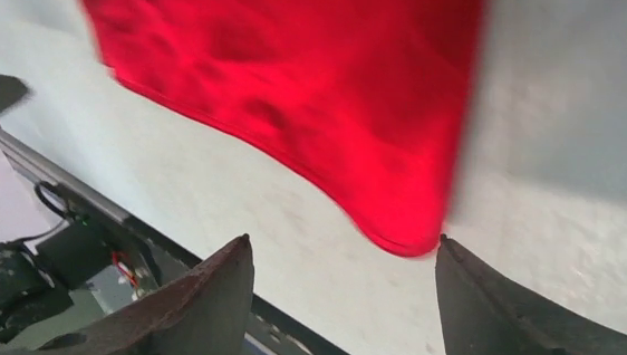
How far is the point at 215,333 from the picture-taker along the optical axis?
0.346 feet

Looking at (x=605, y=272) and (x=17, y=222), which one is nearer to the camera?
(x=605, y=272)

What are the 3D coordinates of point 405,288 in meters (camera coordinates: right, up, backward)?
(0.044, -0.053, -0.224)

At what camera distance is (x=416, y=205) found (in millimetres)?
183

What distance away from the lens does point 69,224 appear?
0.543 meters

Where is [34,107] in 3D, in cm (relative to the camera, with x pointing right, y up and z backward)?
(-27.3, 6.8, -49.2)

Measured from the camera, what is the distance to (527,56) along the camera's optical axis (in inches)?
4.96

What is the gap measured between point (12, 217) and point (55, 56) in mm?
529

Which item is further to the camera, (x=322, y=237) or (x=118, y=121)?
(x=118, y=121)

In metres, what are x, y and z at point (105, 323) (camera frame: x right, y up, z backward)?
(-0.036, -0.025, -0.085)

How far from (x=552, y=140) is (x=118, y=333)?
120 millimetres

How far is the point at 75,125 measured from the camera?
0.436 meters

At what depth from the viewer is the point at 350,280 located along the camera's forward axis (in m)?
0.253

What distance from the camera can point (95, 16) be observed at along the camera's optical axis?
27.8cm

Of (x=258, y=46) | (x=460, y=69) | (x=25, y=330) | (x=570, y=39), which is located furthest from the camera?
(x=25, y=330)

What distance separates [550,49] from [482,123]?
3.2 cm

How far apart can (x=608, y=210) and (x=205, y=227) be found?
27.7 centimetres

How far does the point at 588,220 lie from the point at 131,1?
23.0 cm

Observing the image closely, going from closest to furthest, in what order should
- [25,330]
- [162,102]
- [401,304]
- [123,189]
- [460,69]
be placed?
1. [460,69]
2. [401,304]
3. [162,102]
4. [123,189]
5. [25,330]

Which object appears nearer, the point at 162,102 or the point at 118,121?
the point at 162,102

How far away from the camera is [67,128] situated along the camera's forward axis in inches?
17.95

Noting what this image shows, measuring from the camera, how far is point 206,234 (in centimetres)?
36.2

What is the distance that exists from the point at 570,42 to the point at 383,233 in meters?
0.112
